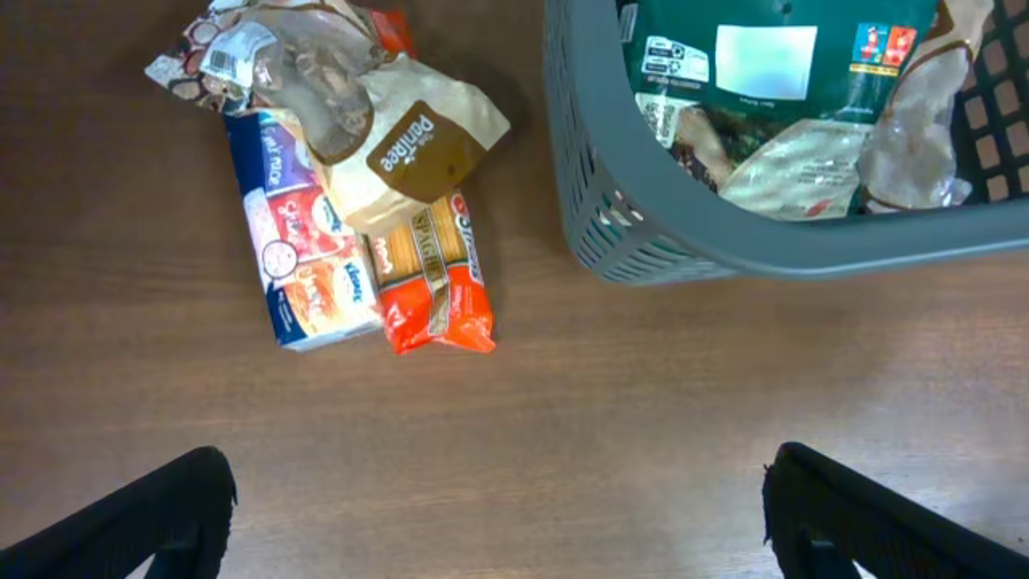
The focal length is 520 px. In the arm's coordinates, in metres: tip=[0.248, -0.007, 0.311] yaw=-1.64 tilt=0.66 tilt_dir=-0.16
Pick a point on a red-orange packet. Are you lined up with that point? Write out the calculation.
Red-orange packet: at (434, 282)
Where the gripper would land, going straight down: (486, 416)
Error right in the picture ≈ -0.041 m
Error up in the picture ≈ 0.097 m
Picture right, in the arm's axes = (cos(yaw), sin(yaw)) = (cos(-1.64), sin(-1.64)) = (-0.069, -0.998)
Picture up, in the arm's axes = (-sin(yaw), cos(yaw)) = (0.998, -0.069)
Move = error right · picture right + error up · picture up = -0.041 · (-0.069, -0.998) + 0.097 · (0.998, -0.069) = (0.100, 0.034) m
Goal = tip + move = (0.248, -0.007) + (0.100, 0.034) = (0.348, 0.027) m
Length of the move = √(0.100² + 0.034²) = 0.106 m
Lined up (within 0.02 m)? 0.106 ≥ 0.02, so no
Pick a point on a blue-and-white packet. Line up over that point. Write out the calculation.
Blue-and-white packet: at (298, 242)
Where the gripper would land, going straight down: (486, 416)
Error right in the picture ≈ -0.137 m
Error up in the picture ≈ 0.121 m
Picture right, in the arm's axes = (cos(yaw), sin(yaw)) = (cos(-1.64), sin(-1.64)) = (-0.069, -0.998)
Picture up, in the arm's axes = (-sin(yaw), cos(yaw)) = (0.998, -0.069)
Move = error right · picture right + error up · picture up = -0.137 · (-0.069, -0.998) + 0.121 · (0.998, -0.069) = (0.130, 0.128) m
Goal = tip + move = (0.248, -0.007) + (0.130, 0.128) = (0.378, 0.121) m
Length of the move = √(0.130² + 0.128²) = 0.182 m
Already lined up (within 0.02 m)? 0.182 ≥ 0.02, so no
